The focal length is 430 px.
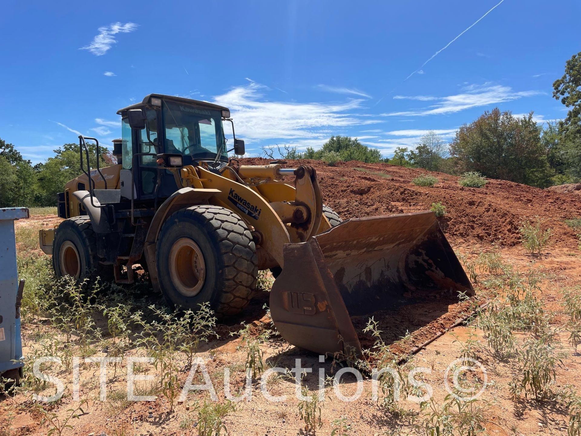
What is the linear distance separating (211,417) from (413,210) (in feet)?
32.1

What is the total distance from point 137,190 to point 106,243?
37.4 inches

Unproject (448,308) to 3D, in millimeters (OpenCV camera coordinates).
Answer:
(1790, 1025, 4879)

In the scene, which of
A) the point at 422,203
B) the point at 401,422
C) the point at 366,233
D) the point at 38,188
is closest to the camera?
the point at 401,422

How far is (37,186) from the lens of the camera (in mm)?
38844

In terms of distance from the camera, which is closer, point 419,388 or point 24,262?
point 419,388

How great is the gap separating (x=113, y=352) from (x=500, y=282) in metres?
4.79

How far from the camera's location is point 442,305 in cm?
497

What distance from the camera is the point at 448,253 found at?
537 centimetres

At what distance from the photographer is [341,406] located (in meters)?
3.03

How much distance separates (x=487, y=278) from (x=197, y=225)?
4570 millimetres

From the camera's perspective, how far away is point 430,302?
16.6ft

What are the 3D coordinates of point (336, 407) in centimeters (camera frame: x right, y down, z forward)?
(32, 133, 302)

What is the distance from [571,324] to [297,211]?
310 cm

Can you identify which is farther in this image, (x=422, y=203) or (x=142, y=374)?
(x=422, y=203)

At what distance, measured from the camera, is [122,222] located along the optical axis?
640 centimetres

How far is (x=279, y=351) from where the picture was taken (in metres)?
4.10

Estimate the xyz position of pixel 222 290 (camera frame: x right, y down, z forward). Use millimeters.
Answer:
(-707, 758, 4496)

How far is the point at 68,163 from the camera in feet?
133

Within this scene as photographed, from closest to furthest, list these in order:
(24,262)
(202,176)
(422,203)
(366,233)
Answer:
1. (366,233)
2. (202,176)
3. (24,262)
4. (422,203)

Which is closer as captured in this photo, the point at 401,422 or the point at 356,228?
the point at 401,422

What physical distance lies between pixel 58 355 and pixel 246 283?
1922 mm

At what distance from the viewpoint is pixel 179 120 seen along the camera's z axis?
19.6ft
